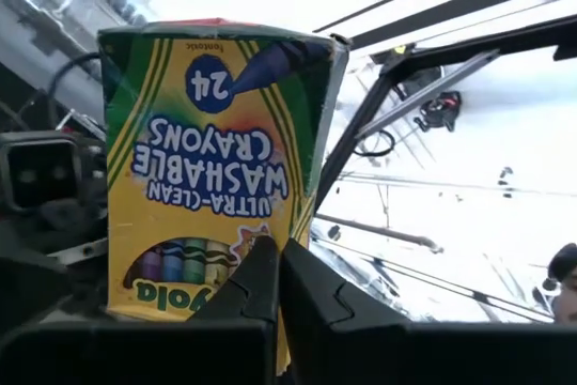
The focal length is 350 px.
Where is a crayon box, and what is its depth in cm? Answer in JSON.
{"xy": [220, 87], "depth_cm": 10.1}
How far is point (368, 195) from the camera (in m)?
3.897
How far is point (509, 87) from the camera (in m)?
2.358
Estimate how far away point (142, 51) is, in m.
0.102
